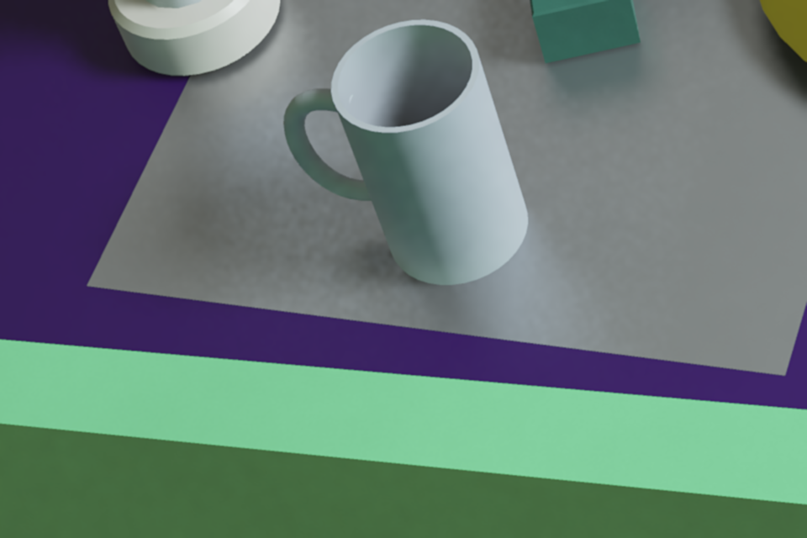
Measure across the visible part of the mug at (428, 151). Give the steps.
Actual span ≈ 12.5 cm
Edge pixels: (344, 55), (515, 251)
Span in pixels = √((515 − 344)² + (251 − 55)²) = 260 px
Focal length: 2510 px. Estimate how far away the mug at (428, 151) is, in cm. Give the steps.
Distance from the camera = focal length × actual span / span in pixels = 2510 × 12.5 / 260 = 120.7 cm
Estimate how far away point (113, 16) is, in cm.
129.3
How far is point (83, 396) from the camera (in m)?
0.50
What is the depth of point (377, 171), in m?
1.11
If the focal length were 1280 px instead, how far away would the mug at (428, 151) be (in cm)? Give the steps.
Distance from the camera = focal length × actual span / span in pixels = 1280 × 12.5 / 260 = 61.5 cm
